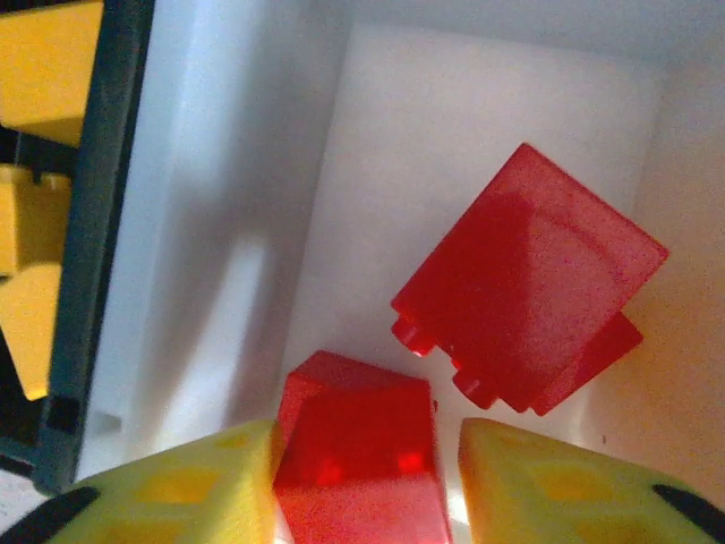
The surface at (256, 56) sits 9.1 centimeters from the camera.
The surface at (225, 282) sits 10.1 centimeters from the camera.
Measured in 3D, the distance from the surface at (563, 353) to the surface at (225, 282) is 7.1 centimeters.
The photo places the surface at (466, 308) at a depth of 8.1 centimeters.
